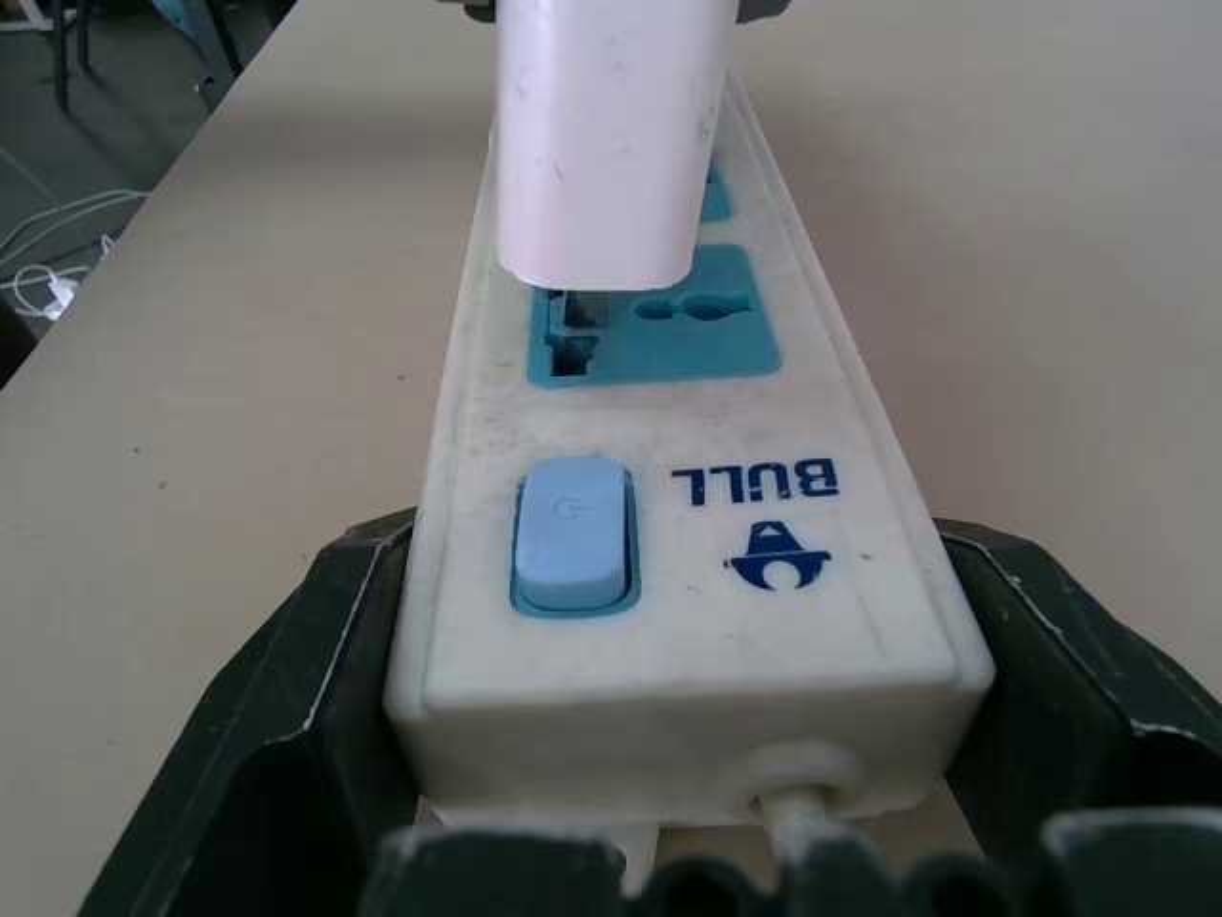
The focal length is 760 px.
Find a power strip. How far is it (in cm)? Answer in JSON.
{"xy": [671, 554], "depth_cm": 7.5}
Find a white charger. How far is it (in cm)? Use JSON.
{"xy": [606, 134], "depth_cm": 7.3}
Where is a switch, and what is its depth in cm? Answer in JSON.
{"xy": [571, 530], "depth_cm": 7.4}
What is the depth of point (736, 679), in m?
0.07
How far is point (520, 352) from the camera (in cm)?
9.9
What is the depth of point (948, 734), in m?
0.07
